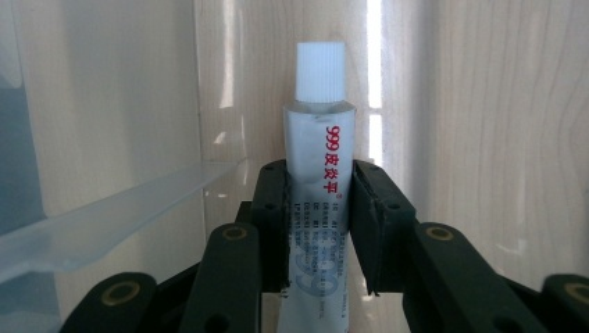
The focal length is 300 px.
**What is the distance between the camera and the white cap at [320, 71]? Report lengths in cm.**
Somewhere near 8.2 centimetres.

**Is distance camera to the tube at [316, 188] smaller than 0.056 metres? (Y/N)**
N

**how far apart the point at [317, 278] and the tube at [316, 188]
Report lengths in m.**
approx 0.028 metres

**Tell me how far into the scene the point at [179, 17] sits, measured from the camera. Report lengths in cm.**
Looks like 11.9 centimetres.

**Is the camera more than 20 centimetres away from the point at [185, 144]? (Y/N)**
N

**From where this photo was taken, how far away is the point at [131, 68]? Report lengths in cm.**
The point at [131, 68] sits about 12.3 centimetres away.

